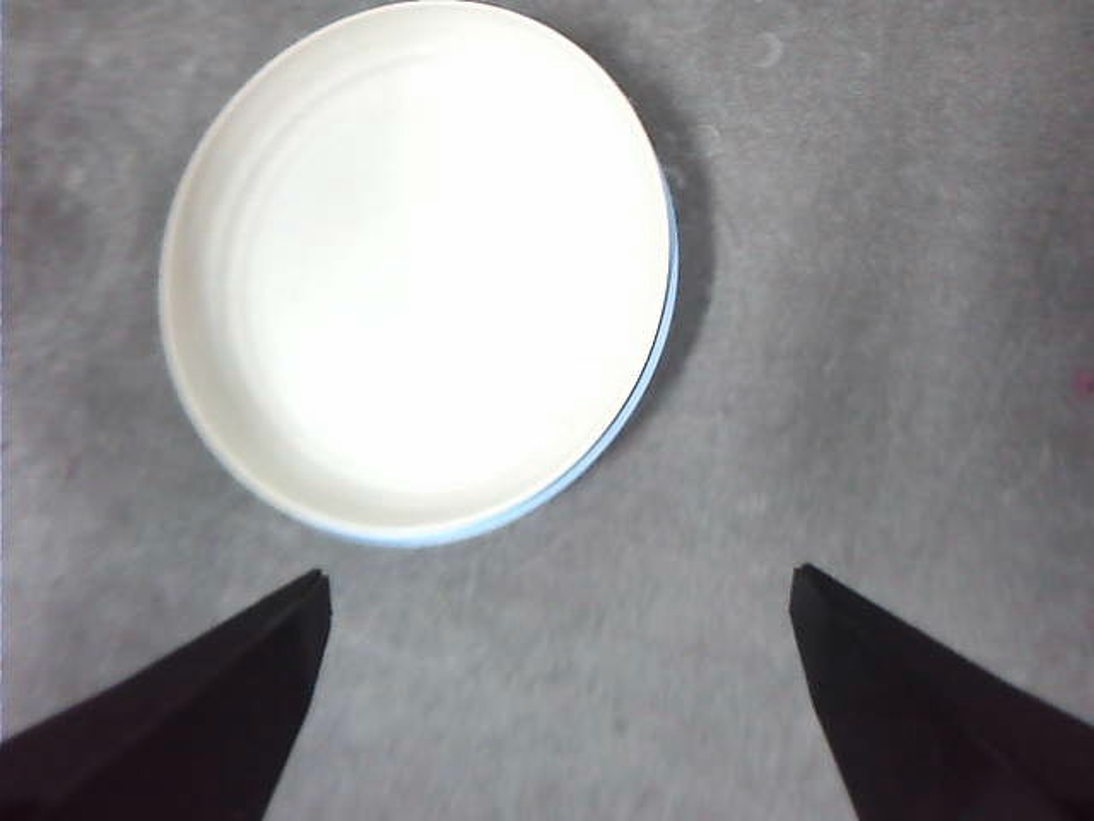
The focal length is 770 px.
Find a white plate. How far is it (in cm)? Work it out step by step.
Location: (412, 276)
Edge pixels: (186, 413), (646, 137)
Size in pixels = sqrt((646 - 186)^2 + (413 - 137)^2) = 536 px
True size: about 20.6 cm
Depth = focal length * true size / size in pixels = 770 * 20.6 / 536 = 29.6 cm
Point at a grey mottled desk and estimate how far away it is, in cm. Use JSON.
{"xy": [889, 341], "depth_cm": 27.3}
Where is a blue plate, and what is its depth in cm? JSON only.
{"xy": [657, 353], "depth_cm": 27.0}
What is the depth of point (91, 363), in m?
0.36
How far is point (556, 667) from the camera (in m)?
0.28
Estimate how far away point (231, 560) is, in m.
0.33
